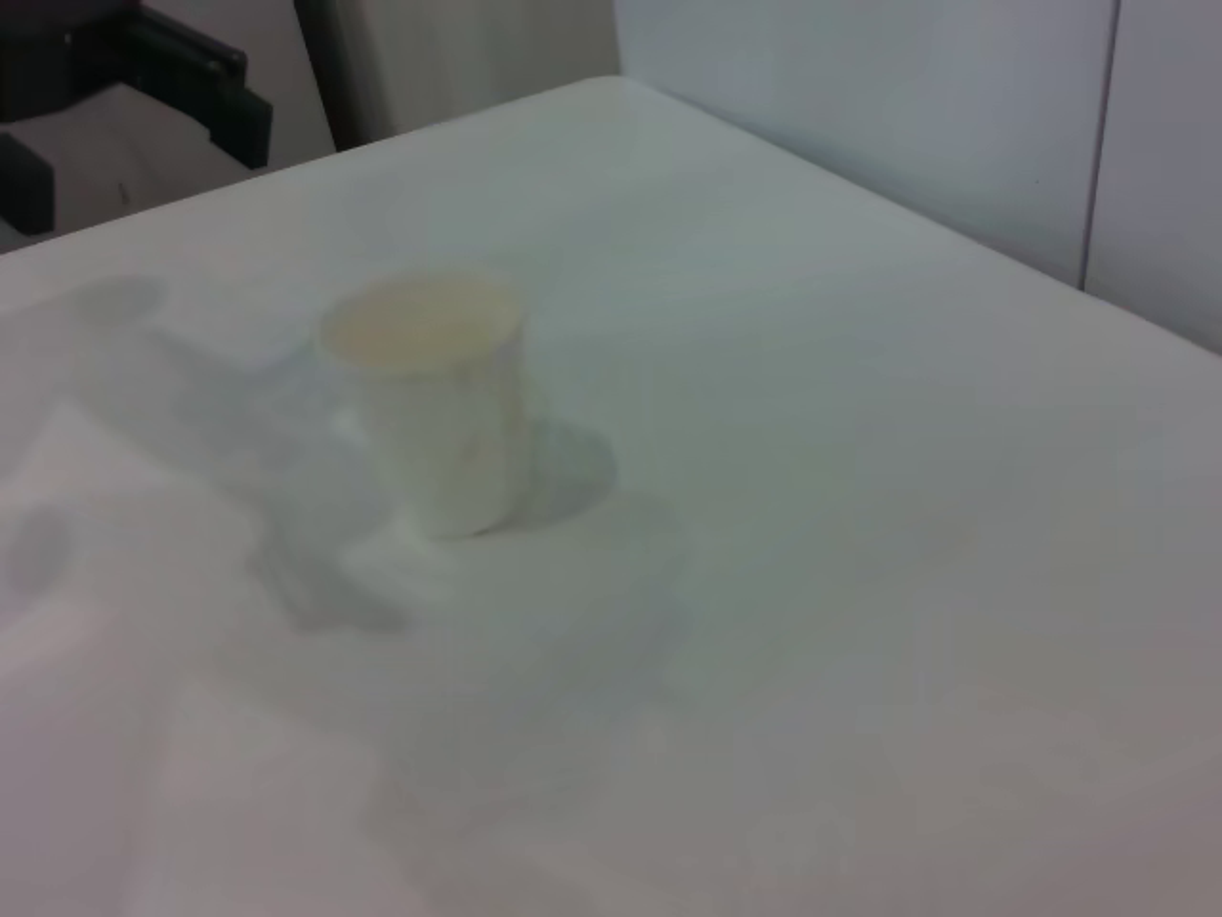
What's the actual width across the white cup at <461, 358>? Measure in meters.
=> 0.060
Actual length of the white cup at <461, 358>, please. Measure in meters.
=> 0.096
